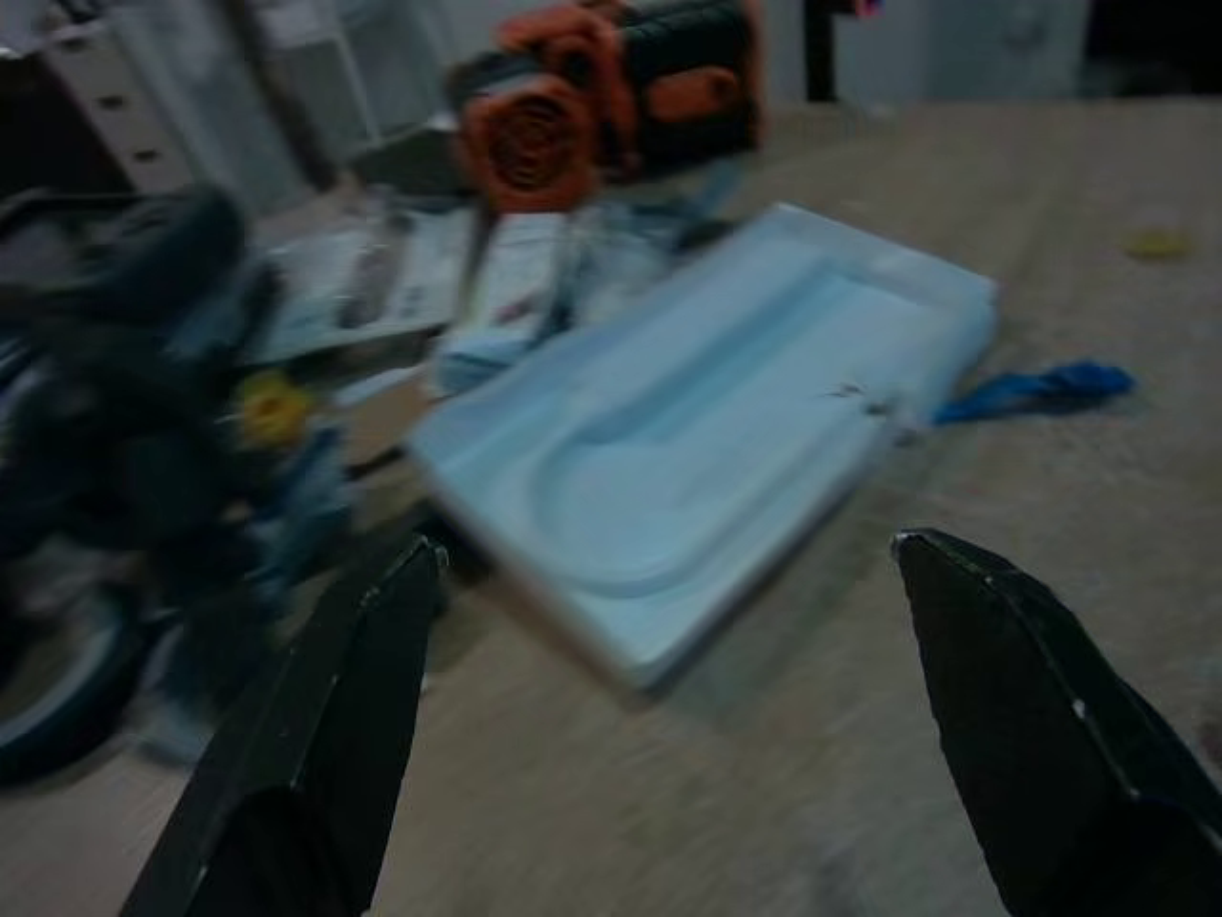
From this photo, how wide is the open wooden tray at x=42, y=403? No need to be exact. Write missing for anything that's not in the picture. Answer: missing
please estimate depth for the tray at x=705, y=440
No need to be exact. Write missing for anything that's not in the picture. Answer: Approx. 26 cm
